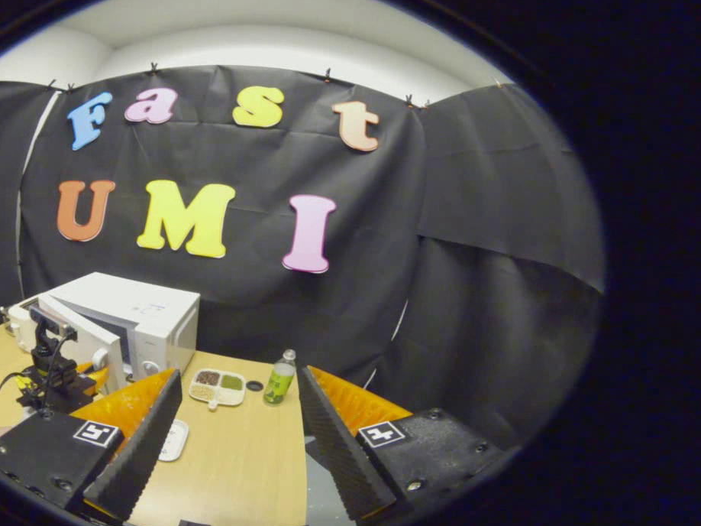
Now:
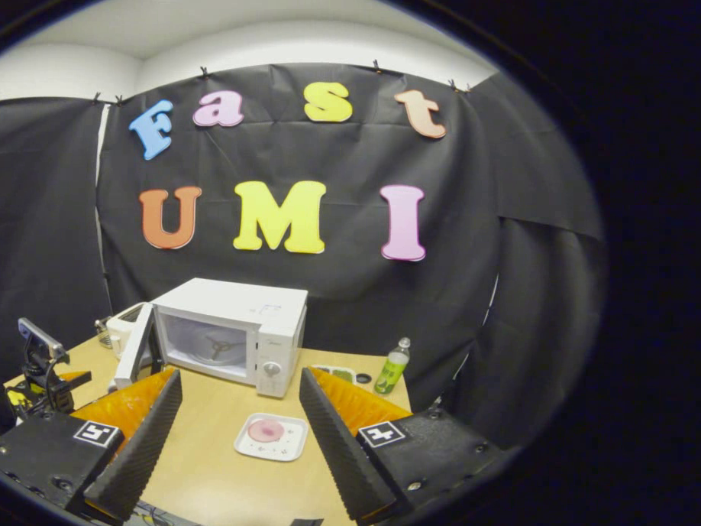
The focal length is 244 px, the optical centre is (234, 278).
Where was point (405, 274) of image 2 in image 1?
[307, 285]
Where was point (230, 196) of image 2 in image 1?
[140, 193]
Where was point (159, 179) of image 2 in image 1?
[79, 170]
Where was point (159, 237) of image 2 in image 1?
[71, 228]
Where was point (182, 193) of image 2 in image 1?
[97, 186]
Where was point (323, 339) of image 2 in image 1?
[218, 343]
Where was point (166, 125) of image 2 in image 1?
[99, 117]
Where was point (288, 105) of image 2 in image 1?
[218, 107]
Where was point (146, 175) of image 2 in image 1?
[69, 165]
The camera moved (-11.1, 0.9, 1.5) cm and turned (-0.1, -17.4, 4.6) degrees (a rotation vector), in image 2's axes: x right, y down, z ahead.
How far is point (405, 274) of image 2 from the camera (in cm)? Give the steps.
Match in image 1: (307, 285)
Lens distortion: too large to triangulate
Depth ≈ 74.4 cm
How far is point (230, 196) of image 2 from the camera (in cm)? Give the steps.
Match in image 1: (140, 193)
Lens distortion: too large to triangulate
Depth ≈ 94.5 cm
